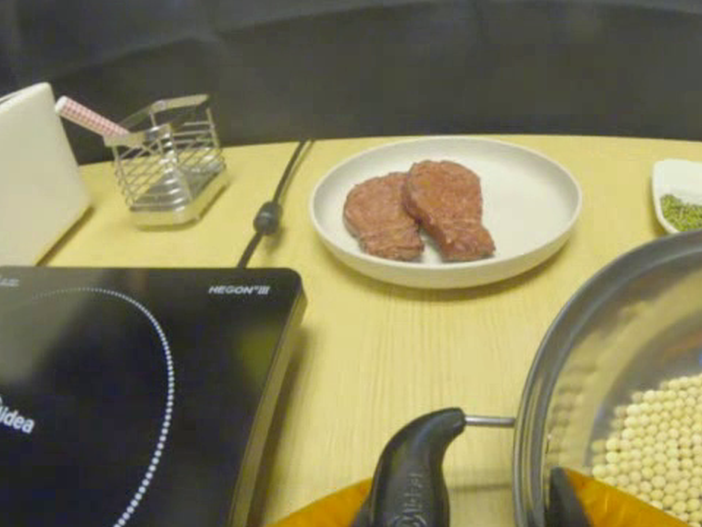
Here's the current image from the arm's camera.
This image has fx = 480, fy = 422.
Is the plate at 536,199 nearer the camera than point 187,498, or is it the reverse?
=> point 187,498
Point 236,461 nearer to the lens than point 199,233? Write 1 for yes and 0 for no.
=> 1
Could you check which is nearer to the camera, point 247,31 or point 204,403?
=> point 204,403
